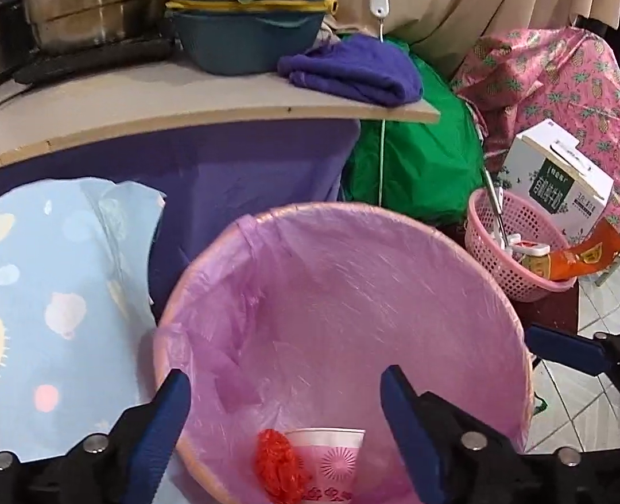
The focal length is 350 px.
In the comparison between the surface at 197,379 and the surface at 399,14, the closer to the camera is the surface at 197,379.
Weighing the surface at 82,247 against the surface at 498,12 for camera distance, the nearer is the surface at 82,247.
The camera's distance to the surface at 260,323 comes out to 30 cm.
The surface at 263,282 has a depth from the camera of 28 cm.
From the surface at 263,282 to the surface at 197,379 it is 10 cm.
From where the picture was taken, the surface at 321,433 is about 29 cm away.
